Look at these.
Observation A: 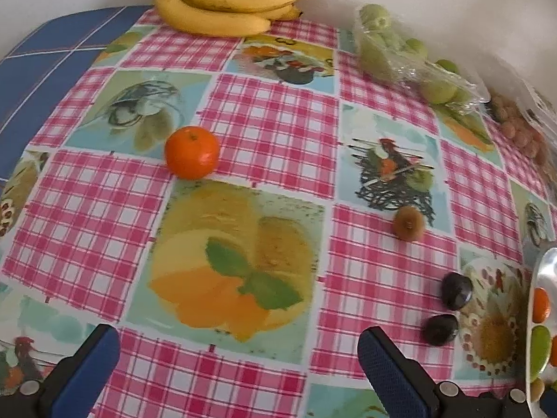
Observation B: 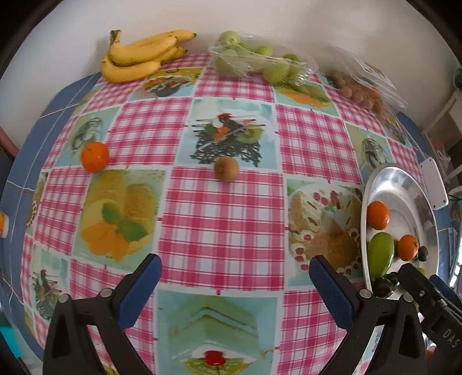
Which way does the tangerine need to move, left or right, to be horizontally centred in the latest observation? Left.
